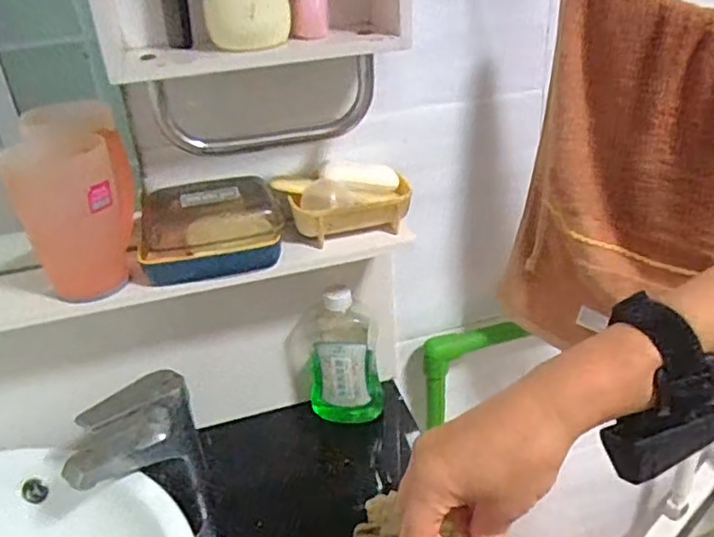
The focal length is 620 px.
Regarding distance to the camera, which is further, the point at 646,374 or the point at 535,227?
the point at 535,227

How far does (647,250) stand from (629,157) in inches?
3.67

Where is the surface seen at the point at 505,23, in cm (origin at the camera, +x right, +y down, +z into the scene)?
(14.9, -24.6, 62.7)

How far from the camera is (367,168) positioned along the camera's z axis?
640mm

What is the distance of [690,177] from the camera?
0.553m

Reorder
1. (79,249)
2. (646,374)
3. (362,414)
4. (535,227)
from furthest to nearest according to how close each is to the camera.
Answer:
(362,414), (535,227), (79,249), (646,374)

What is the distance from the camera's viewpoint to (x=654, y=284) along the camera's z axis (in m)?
0.609

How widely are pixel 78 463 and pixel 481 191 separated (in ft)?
1.680

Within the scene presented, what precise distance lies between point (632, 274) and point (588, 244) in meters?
0.050

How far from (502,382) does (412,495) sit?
56.6 cm

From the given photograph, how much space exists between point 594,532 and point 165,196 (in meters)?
1.120

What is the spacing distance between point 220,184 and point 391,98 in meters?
0.199

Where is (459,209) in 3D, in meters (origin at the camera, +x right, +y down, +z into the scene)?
(0.120, -0.069, 0.732)

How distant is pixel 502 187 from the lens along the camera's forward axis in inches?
28.90

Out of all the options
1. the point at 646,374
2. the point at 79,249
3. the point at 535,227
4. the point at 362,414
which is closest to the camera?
the point at 646,374

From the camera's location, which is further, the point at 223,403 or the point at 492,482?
the point at 223,403

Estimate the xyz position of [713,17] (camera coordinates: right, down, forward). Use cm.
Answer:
(28.1, -19.8, 49.2)

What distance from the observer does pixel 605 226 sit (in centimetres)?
61.2

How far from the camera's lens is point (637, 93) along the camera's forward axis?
549mm

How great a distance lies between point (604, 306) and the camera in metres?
0.655

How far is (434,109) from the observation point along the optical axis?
2.206 ft

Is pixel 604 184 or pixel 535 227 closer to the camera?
pixel 604 184

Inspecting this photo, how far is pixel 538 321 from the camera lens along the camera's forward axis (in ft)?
2.373
